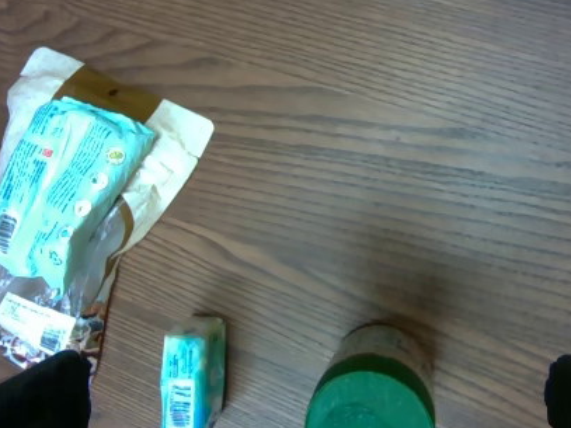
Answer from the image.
claw tip to the teal pouch near column 83, row 148 distance	27 cm.
claw alignment to the small teal packet near column 191, row 380	9 cm left, 14 cm down.
fingertips to the green-lidded jar	2 cm right, 11 cm down, 9 cm forward.
remaining TCP advance to the small teal packet near column 191, row 380	14 cm.
